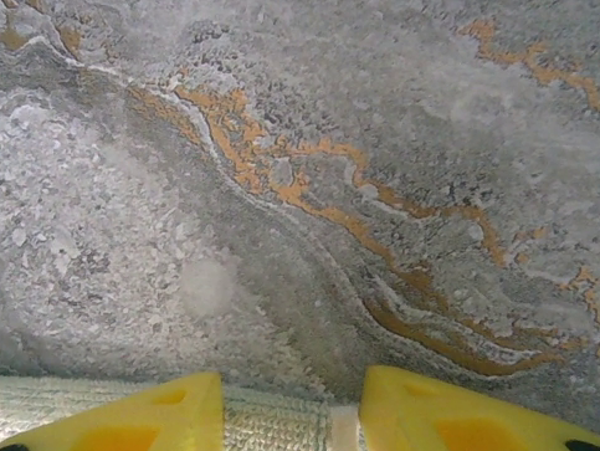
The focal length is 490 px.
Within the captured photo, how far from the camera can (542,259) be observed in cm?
8.5

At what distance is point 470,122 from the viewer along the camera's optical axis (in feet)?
0.280

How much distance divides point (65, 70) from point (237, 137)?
0.043m

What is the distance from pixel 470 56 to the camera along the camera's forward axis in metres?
0.084

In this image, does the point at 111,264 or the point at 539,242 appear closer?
the point at 539,242

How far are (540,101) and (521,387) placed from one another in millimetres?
51

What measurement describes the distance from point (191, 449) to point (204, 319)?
3.4cm

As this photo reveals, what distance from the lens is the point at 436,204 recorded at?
8.8cm

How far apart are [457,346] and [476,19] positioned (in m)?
0.058

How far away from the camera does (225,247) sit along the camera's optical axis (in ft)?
0.325

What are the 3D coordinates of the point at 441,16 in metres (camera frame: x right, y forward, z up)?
(0.025, 0.084, 0.037)

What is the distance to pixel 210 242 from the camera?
100 millimetres

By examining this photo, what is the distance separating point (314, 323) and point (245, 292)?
0.015 meters

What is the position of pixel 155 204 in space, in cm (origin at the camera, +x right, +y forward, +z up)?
(-3.0, 10.1, 0.4)

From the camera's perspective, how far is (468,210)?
0.087 m

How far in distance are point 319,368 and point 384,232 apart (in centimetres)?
3.0

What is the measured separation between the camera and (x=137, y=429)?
0.237ft

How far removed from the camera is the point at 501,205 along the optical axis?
86 millimetres

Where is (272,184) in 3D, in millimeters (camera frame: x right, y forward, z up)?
(-5, 95, 8)
